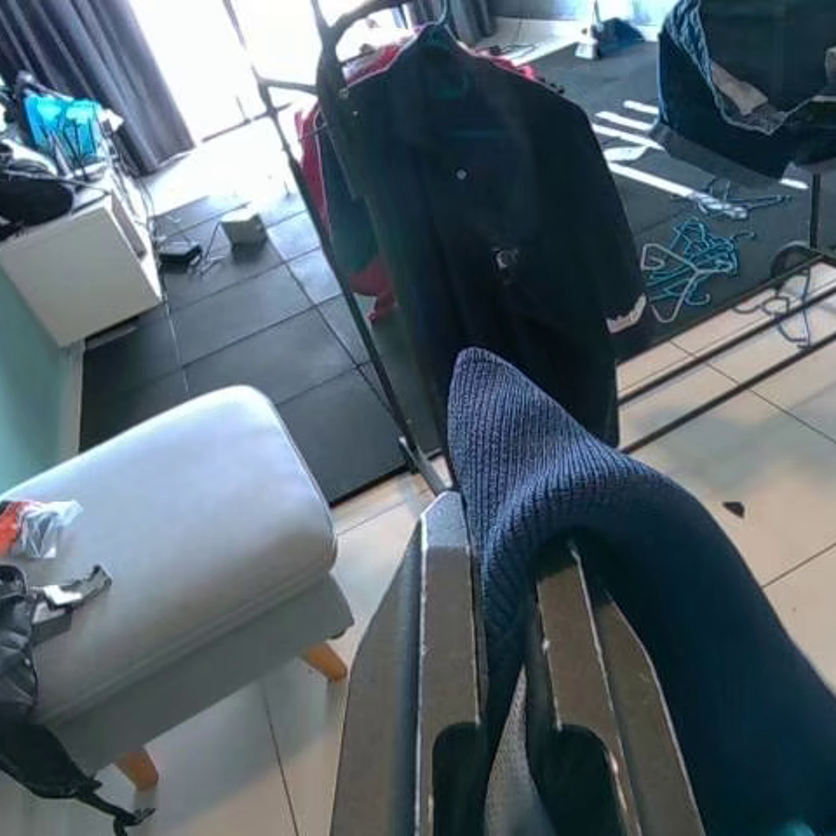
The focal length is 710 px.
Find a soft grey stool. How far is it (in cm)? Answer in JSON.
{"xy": [208, 523], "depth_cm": 91.6}
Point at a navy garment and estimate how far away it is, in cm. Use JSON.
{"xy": [775, 753], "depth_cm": 9.6}
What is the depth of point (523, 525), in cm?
7.9
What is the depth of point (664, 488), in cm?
8.5
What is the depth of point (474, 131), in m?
0.799
